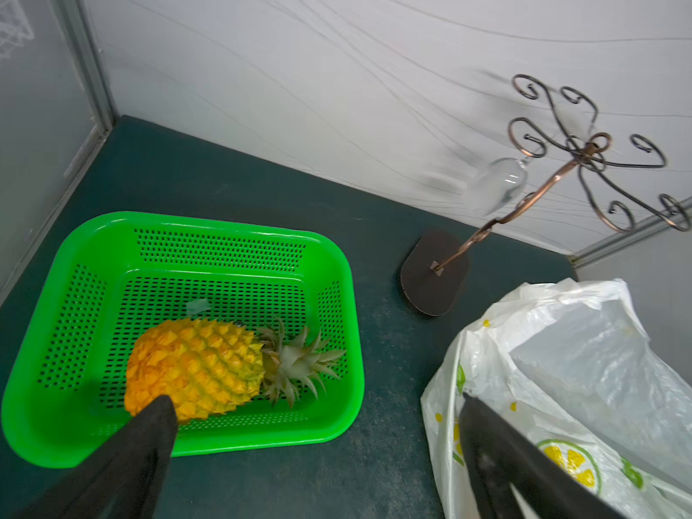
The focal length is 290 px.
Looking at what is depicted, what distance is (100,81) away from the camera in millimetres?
435

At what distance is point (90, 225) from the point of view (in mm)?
327

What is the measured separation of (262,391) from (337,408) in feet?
0.351

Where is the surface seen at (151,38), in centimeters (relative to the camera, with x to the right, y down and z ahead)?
(-29.0, -30.9, 39.6)

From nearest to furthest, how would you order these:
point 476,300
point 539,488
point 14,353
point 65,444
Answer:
point 539,488
point 65,444
point 14,353
point 476,300

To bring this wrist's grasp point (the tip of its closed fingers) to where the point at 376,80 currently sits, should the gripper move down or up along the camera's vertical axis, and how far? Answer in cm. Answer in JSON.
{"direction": "up", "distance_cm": 31.0}

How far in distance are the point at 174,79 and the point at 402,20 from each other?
0.365 meters

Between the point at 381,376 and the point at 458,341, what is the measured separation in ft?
0.442

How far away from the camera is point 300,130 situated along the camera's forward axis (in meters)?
0.534

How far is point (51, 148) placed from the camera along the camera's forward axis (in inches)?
15.73

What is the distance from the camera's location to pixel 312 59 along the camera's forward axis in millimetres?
424

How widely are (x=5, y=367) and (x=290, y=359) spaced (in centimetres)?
35.1

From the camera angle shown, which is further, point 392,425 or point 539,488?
point 392,425

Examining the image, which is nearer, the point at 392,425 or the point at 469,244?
the point at 392,425

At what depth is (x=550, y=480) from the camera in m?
0.068

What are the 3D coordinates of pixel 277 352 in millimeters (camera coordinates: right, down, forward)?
(-86, 108, 358)

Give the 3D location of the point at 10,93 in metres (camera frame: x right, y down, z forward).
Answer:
(-0.431, -0.200, 0.323)

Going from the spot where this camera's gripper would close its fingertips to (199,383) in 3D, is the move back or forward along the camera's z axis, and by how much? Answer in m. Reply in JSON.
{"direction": "forward", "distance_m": 0.205}

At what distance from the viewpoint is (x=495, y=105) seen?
19.93 inches

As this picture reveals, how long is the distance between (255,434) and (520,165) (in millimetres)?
503

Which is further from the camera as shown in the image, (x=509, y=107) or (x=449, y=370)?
(x=509, y=107)

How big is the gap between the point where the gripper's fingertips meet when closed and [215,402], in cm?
27.0

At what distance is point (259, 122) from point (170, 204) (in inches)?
8.39

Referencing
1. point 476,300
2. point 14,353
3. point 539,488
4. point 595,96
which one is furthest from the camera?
point 476,300

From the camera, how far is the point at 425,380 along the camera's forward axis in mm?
527

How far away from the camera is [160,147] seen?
0.515 m

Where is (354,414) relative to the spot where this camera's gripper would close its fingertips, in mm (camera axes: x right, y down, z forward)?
(18, 128, 265)
